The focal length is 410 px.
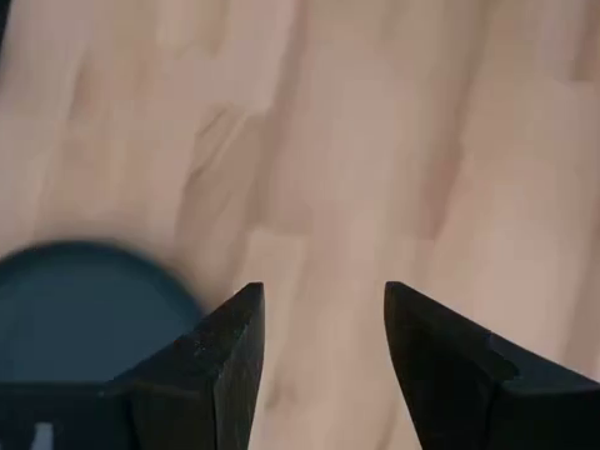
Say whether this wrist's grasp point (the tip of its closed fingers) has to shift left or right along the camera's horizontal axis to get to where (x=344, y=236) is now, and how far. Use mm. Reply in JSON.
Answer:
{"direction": "right", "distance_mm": 24}

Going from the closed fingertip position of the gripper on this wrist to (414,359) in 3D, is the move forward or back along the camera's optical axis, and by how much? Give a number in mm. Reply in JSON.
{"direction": "back", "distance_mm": 23}

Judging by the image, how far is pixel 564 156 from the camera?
301mm

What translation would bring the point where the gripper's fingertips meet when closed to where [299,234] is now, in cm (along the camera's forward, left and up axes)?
(18.0, 0.9, 1.3)

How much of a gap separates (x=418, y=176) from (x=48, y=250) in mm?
262

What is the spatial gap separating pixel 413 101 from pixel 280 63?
0.325ft

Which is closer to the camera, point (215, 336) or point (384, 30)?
point (215, 336)

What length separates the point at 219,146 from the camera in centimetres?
28.6

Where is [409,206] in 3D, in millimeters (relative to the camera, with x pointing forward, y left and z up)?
(294, -79, 13)

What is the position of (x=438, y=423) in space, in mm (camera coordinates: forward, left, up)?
(77, -26, -38)

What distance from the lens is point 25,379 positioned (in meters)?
0.270

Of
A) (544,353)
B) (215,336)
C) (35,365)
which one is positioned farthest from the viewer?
(544,353)

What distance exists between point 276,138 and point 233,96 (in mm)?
43

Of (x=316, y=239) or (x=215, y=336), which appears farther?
(x=316, y=239)

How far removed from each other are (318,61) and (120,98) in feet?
0.467

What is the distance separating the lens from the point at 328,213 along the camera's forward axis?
29.0 centimetres

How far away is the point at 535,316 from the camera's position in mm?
299

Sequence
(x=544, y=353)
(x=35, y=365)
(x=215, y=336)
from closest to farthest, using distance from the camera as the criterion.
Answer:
(x=215, y=336) < (x=35, y=365) < (x=544, y=353)

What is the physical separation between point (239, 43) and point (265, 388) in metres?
0.246

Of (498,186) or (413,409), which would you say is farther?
(498,186)

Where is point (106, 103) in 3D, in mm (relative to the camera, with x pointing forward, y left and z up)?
(282, 136, 86)

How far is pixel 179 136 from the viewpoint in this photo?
28.5 cm

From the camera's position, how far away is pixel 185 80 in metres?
0.285

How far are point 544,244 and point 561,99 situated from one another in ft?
0.353

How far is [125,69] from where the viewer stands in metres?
0.283

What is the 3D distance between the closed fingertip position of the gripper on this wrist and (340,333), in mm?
191

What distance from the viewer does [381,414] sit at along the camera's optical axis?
29.2 centimetres
